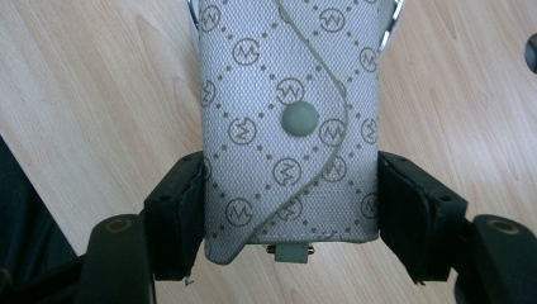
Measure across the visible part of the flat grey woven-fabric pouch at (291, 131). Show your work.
True size ≈ 5.4 cm
Edges: (204, 131), (376, 131)
Size in the image = 376 − 204 = 172 px
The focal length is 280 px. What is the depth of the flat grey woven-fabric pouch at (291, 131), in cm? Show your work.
Depth = focal length × true size / size in the image = 280 × 5.4 / 172 = 8.8 cm
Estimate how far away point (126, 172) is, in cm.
22.0
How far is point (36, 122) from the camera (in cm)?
20.6
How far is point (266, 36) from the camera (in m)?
0.082
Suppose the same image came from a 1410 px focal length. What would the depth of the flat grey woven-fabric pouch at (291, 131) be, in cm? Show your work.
Depth = focal length × true size / size in the image = 1410 × 5.4 / 172 = 44.3 cm
